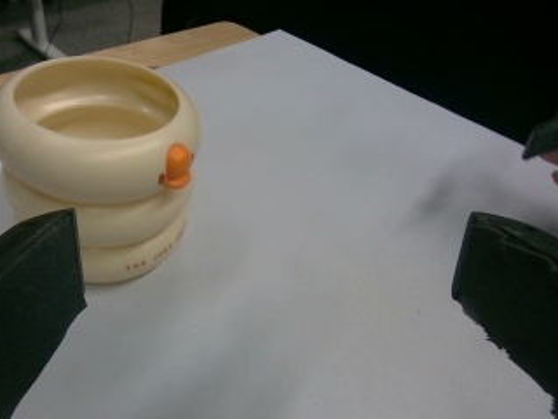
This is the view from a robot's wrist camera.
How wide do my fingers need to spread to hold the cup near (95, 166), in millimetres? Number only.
104
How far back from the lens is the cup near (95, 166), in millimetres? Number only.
162
